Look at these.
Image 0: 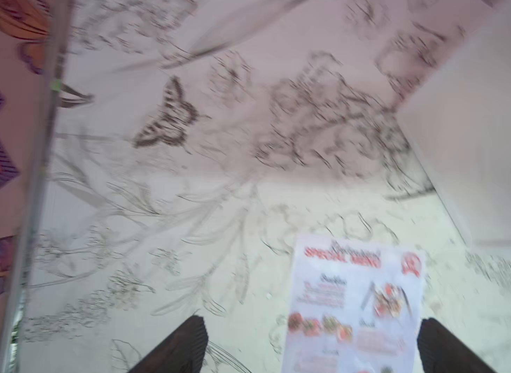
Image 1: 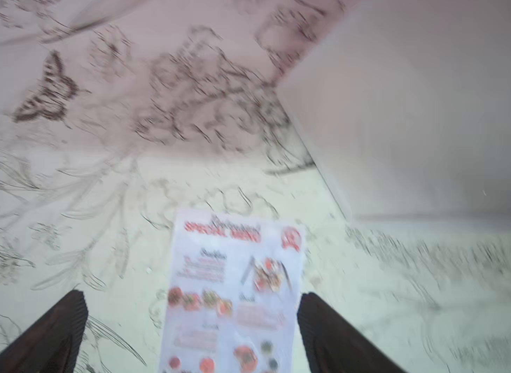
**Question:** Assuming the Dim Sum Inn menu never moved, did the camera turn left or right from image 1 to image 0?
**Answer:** Left.

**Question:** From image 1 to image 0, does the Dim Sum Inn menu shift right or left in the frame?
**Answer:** Right.

